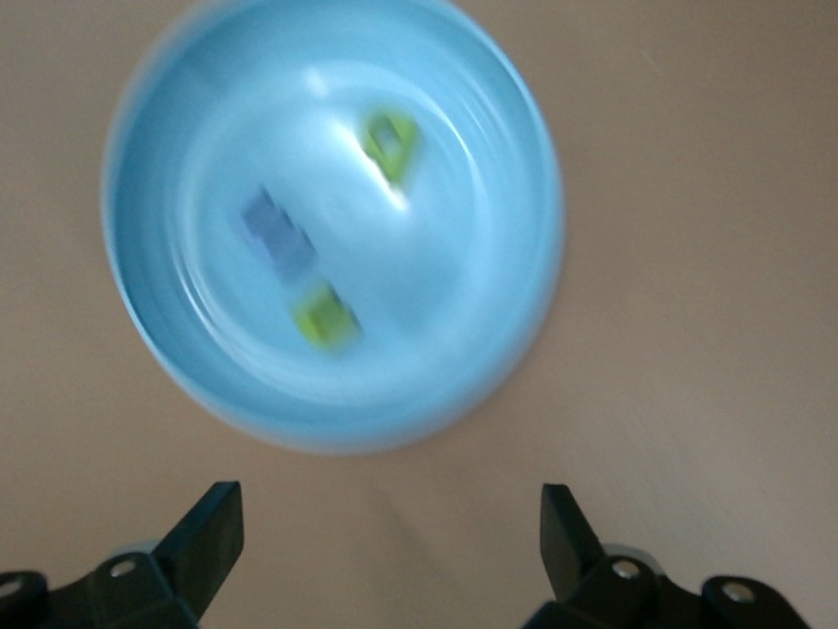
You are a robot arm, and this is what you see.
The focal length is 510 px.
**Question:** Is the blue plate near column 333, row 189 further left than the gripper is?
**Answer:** yes

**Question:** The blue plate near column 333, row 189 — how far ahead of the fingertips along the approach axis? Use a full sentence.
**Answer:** The axial distance from the jaws to the blue plate near column 333, row 189 is 0.083 m.

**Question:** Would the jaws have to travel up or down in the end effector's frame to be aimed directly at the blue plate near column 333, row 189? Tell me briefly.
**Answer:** Shift up.

